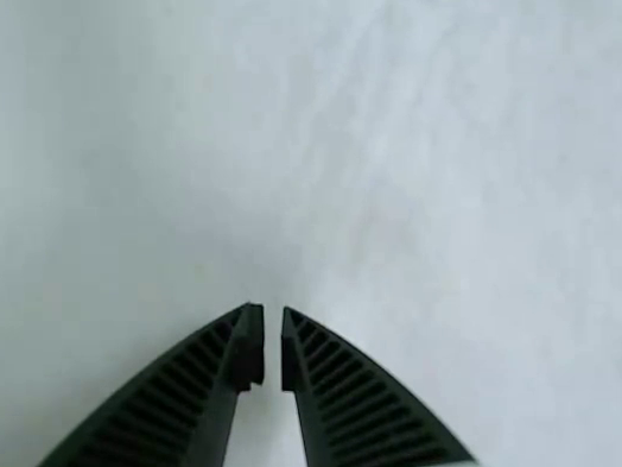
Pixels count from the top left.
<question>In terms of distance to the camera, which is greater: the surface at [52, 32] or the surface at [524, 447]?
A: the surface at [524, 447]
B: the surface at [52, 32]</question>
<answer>B</answer>
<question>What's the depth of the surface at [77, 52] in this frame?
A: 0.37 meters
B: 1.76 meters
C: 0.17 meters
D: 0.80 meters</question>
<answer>C</answer>
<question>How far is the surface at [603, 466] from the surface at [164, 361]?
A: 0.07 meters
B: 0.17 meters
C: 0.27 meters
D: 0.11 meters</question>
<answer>D</answer>
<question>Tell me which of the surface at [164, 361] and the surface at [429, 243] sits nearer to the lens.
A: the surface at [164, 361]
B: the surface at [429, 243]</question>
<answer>A</answer>
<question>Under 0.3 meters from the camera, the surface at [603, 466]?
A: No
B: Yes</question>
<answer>B</answer>
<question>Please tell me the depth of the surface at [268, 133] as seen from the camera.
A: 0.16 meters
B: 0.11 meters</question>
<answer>A</answer>
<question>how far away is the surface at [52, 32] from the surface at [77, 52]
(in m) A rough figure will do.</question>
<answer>0.01 meters</answer>
